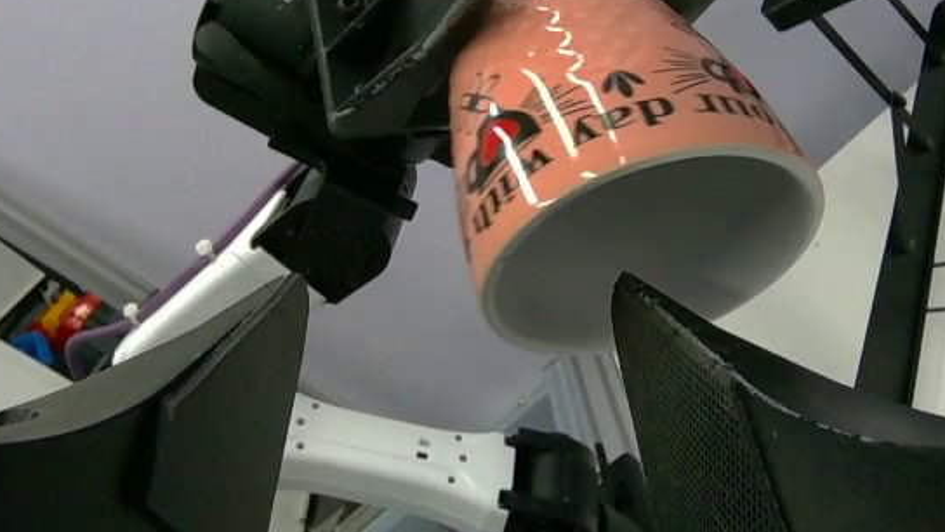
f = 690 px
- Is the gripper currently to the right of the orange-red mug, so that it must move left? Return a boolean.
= false
